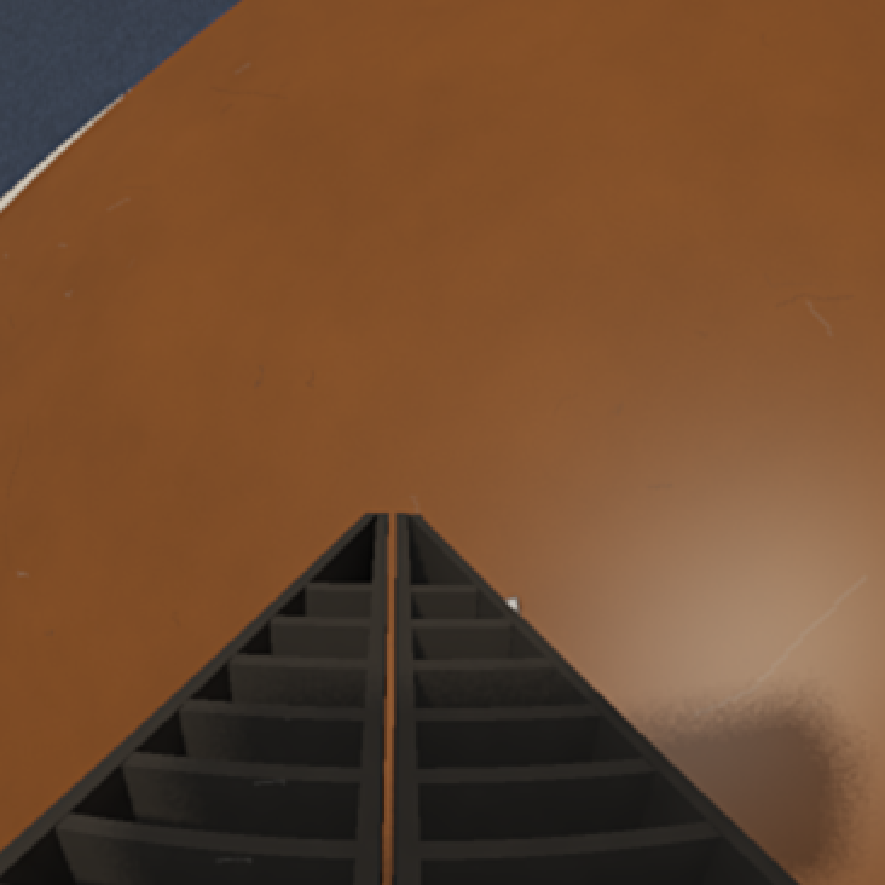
* **gripper proximity winner the spot at x=654, y=49 vs the spot at x=477, y=395:** The spot at x=477, y=395.
